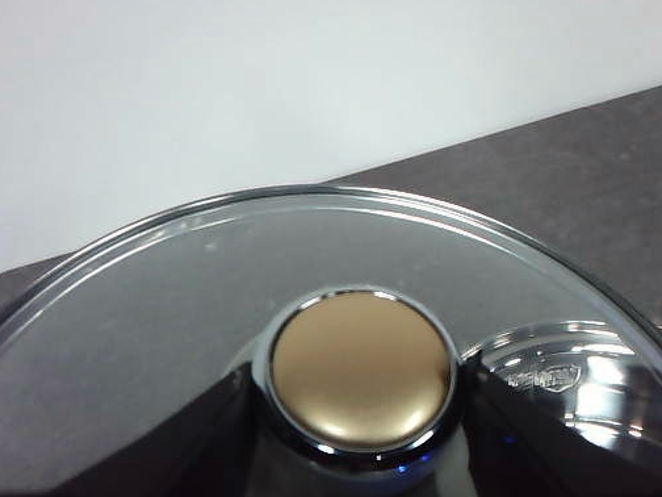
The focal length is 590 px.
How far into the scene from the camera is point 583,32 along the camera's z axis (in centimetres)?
74.3

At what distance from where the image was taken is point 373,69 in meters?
0.72

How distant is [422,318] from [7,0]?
0.62 meters

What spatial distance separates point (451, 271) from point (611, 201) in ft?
1.82

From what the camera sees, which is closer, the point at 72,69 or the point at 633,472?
the point at 633,472

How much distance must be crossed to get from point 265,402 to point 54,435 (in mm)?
97

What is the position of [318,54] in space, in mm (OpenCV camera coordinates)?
(-14, -222, 690)

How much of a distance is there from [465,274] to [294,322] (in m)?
0.09

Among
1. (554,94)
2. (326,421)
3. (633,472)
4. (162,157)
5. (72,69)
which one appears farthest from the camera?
(554,94)

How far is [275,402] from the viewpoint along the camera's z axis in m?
0.12

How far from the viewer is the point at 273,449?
120 millimetres

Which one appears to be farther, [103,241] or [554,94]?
[554,94]

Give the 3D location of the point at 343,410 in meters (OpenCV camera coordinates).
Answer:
(0.002, 0.031, 0.113)

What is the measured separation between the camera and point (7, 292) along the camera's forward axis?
2.556 feet

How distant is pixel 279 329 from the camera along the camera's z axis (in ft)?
0.41

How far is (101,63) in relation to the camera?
2.113ft

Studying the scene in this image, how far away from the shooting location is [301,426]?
0.11 meters
